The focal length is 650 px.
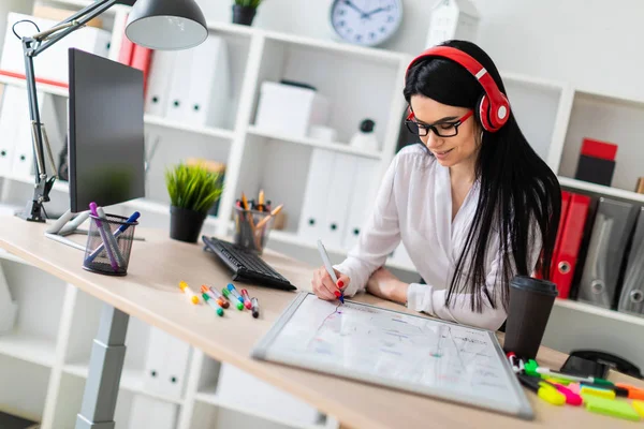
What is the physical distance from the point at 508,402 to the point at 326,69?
2040mm

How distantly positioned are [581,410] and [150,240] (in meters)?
1.19

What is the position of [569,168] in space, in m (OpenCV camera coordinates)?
(0.95, -0.17, 2.50)

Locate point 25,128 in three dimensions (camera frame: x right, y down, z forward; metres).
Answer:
(-1.15, -0.33, 2.52)

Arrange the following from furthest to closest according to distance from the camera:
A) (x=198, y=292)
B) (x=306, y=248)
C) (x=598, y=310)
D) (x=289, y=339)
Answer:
(x=306, y=248)
(x=598, y=310)
(x=198, y=292)
(x=289, y=339)

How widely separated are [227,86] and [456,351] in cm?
183

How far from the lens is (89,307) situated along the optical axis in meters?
2.54

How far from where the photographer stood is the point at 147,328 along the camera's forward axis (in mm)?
2824

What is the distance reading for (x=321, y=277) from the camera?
4.37 feet

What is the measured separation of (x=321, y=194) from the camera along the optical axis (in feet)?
7.84

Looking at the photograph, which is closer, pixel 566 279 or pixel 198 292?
pixel 198 292

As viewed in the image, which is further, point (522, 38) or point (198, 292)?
point (522, 38)

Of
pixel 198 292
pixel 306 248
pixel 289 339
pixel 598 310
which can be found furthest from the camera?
pixel 306 248

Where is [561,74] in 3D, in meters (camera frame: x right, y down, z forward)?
(0.92, -0.54, 2.50)

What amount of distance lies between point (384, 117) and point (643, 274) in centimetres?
111

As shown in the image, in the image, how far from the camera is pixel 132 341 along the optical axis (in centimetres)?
284

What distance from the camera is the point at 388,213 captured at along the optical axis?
5.49 feet

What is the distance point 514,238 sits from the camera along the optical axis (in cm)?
144

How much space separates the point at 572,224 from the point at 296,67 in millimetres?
1262

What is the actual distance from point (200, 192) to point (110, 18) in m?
1.28

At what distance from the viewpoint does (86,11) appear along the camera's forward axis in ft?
5.33

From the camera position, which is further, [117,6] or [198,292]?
[117,6]

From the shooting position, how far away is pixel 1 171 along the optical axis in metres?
2.54
